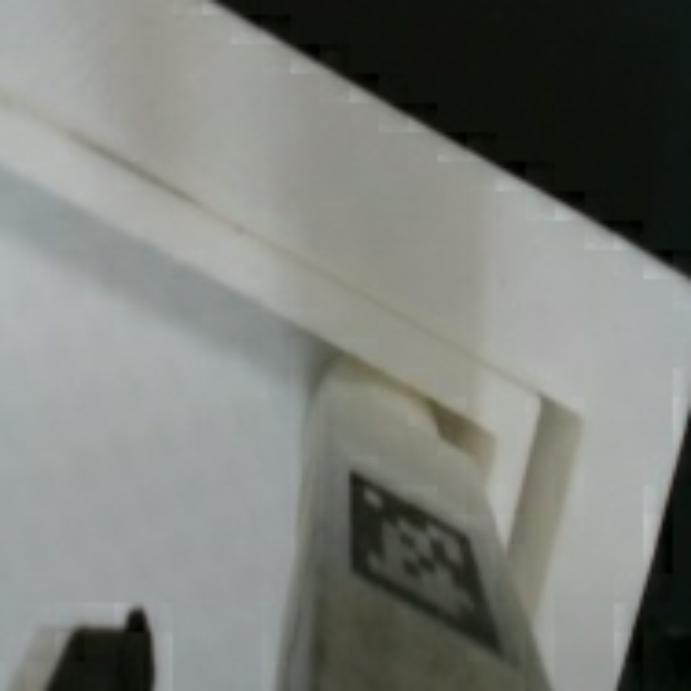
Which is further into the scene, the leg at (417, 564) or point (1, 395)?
point (1, 395)
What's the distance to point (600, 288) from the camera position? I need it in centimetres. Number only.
11
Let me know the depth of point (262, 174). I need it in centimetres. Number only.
11
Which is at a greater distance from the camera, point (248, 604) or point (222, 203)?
point (248, 604)
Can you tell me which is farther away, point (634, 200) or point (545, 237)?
point (634, 200)
